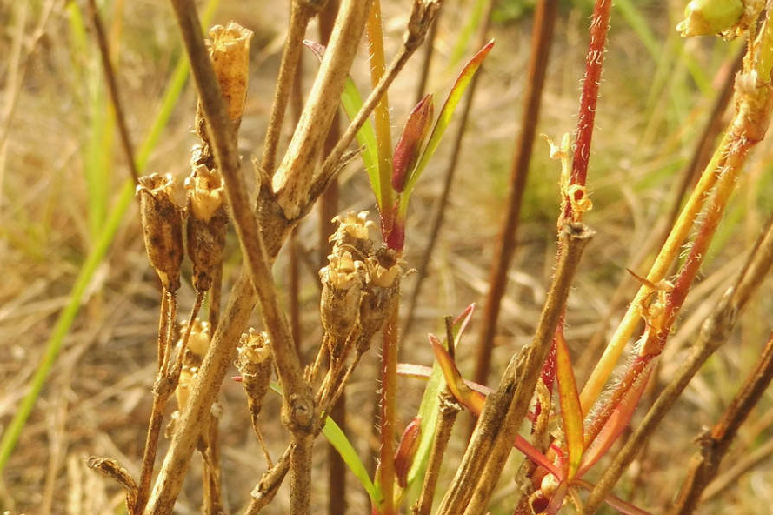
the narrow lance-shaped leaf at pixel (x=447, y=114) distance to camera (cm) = 13.4
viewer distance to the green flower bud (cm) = 12.2
